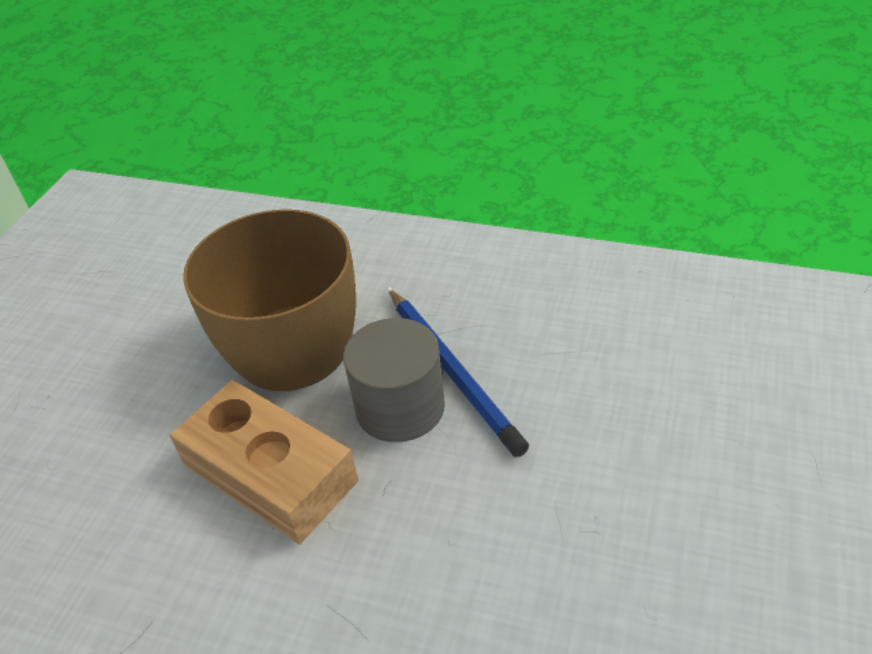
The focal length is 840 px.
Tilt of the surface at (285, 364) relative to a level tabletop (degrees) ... 80
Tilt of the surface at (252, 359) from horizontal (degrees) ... 83
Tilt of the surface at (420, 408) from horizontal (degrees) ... 90
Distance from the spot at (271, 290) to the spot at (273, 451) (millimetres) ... 113
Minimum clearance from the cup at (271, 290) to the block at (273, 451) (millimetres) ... 8
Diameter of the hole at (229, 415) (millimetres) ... 20
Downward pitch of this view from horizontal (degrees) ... 45
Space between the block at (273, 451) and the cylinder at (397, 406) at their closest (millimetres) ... 23
